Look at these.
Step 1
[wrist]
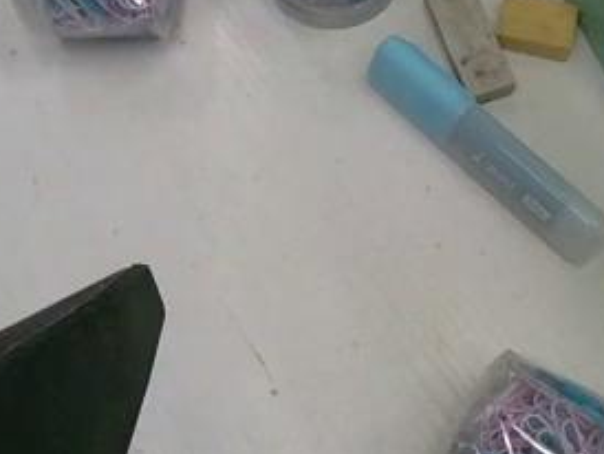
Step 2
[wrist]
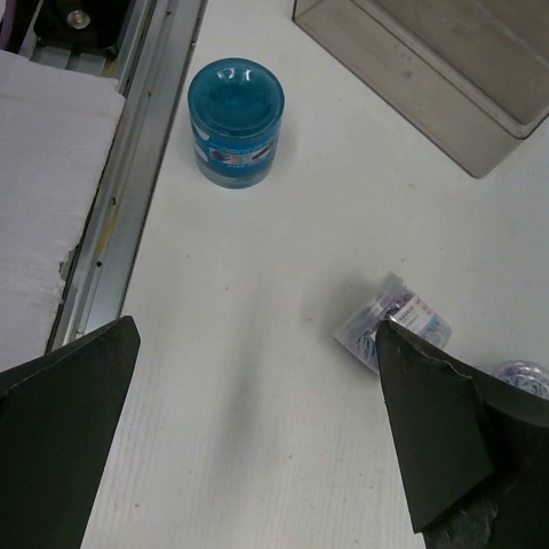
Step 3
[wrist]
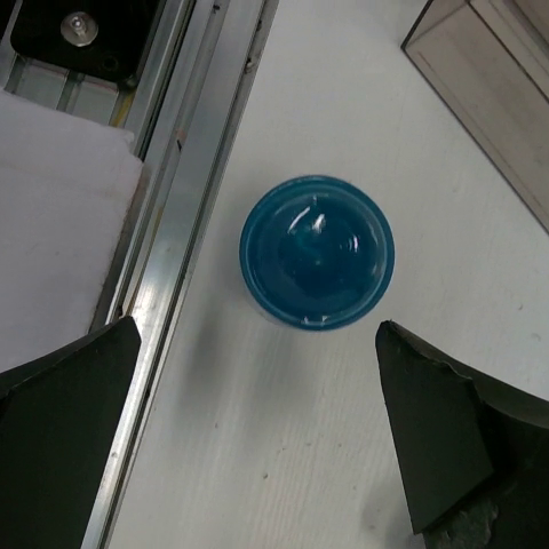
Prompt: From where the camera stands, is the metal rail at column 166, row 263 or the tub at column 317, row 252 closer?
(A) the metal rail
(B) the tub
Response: B

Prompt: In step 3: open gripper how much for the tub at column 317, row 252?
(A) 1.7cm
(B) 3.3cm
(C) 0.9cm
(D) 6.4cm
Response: D

